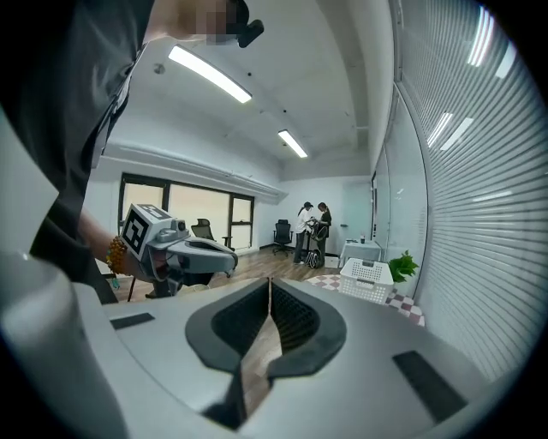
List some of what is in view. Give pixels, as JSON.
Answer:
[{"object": "basket", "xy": [367, 277]}]

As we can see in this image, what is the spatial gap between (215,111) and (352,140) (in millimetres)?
3611

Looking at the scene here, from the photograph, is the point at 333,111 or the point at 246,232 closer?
the point at 333,111

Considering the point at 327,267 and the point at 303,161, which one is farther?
the point at 303,161

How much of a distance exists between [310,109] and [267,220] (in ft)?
11.898

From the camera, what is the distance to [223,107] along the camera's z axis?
218.9 centimetres

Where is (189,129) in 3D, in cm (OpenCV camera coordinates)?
(-172.0, -181.7, 217.1)

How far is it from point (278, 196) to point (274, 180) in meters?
0.679

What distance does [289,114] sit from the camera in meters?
2.506

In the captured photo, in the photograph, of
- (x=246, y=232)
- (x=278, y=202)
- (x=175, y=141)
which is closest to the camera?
(x=175, y=141)

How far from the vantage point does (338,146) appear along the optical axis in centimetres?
359.8

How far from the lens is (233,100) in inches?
80.01

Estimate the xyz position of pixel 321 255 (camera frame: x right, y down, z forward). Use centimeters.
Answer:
(127.4, 99.2, 305.6)

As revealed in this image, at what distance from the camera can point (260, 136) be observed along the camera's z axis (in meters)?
3.342

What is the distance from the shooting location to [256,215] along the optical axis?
173.63 inches

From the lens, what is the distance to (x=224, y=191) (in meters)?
3.519

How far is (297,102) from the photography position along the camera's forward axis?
2.128 meters

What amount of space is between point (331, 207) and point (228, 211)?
10.398ft
